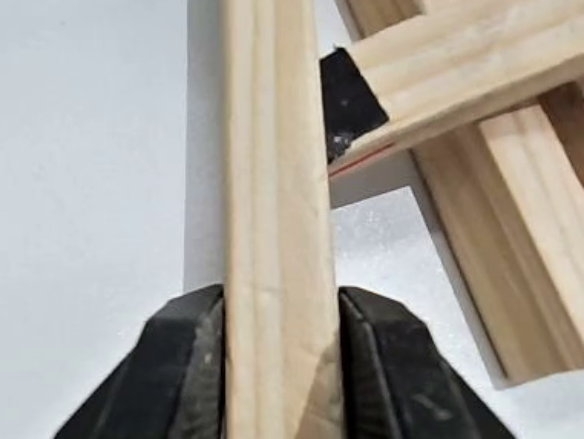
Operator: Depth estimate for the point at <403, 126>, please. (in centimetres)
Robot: 10 cm
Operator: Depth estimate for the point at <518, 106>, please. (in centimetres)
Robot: 12 cm
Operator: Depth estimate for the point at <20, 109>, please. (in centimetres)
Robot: 12 cm
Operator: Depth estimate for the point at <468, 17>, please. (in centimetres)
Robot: 11 cm
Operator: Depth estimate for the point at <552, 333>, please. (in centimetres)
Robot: 10 cm
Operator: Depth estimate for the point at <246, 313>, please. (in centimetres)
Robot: 8 cm
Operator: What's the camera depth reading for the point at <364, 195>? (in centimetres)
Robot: 13 cm
